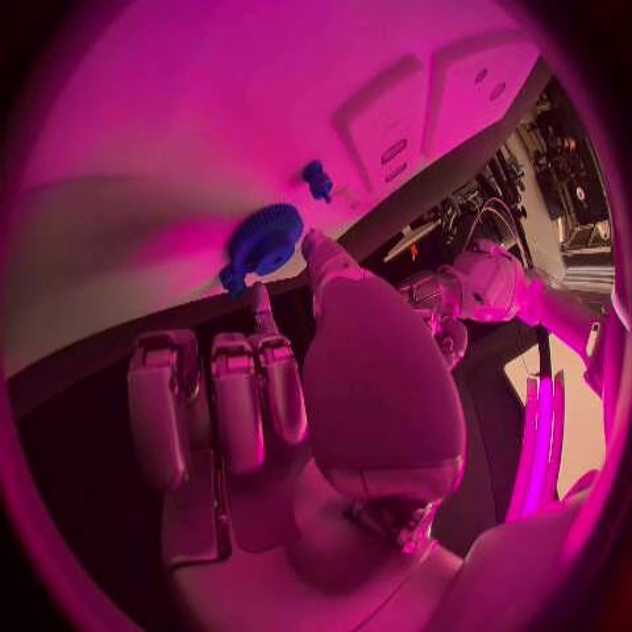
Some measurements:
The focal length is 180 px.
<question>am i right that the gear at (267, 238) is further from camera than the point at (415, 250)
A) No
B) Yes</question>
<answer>A</answer>
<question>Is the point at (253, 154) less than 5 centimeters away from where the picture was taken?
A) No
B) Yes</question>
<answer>A</answer>
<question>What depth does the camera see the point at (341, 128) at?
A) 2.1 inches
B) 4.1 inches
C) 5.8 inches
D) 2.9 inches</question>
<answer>D</answer>
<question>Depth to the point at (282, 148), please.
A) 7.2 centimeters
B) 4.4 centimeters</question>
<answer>A</answer>
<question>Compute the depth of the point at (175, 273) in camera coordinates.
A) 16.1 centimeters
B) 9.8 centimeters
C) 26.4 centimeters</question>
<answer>B</answer>
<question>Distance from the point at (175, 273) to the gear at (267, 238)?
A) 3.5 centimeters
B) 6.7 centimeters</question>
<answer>B</answer>
